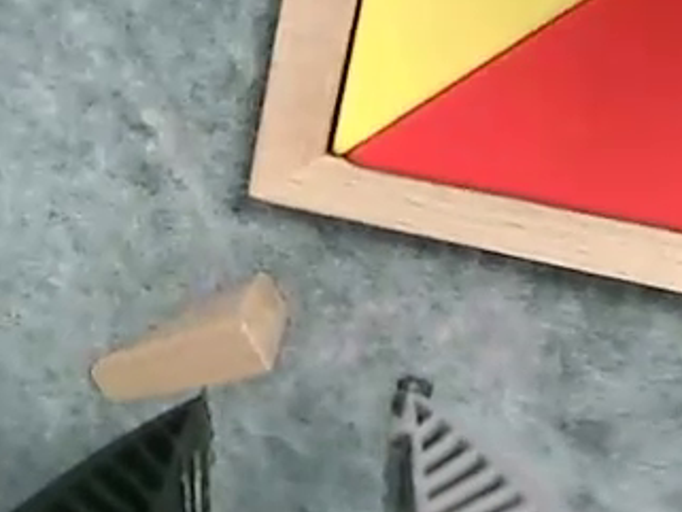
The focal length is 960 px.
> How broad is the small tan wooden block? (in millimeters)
12 mm
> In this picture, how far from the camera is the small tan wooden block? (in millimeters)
153 mm
